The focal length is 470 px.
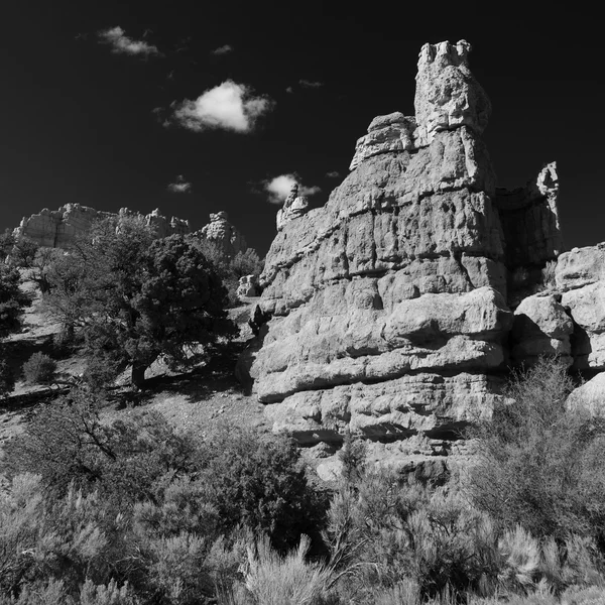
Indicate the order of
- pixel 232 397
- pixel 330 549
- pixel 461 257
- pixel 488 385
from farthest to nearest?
pixel 232 397 > pixel 461 257 > pixel 488 385 > pixel 330 549

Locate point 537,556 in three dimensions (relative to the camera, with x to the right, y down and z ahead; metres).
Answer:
(5.05, 5.44, 10.09)

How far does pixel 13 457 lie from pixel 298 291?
1304cm

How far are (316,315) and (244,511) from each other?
10478mm

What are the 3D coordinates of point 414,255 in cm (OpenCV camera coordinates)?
(441, -184, 1842)

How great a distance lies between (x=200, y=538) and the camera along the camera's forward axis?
9.97 meters

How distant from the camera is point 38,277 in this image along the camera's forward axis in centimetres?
5066

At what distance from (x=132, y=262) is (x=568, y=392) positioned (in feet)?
70.3

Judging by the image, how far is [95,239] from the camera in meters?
28.7

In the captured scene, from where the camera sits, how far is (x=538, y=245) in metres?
20.9

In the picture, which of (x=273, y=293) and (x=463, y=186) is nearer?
(x=463, y=186)

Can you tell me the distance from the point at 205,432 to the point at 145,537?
29.7ft

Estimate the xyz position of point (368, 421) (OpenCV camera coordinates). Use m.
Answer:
(2.22, 4.01, 15.77)

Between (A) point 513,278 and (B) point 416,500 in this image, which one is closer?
(B) point 416,500

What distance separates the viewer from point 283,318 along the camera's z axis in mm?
23531

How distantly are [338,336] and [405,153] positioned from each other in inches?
356

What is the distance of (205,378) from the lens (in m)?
24.2

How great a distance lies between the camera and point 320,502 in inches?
510

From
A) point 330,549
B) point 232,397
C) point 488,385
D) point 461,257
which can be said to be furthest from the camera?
point 232,397

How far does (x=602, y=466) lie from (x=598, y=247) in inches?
369

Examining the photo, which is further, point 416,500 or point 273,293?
point 273,293

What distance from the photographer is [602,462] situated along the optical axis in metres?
11.3

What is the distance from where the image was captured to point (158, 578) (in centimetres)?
834
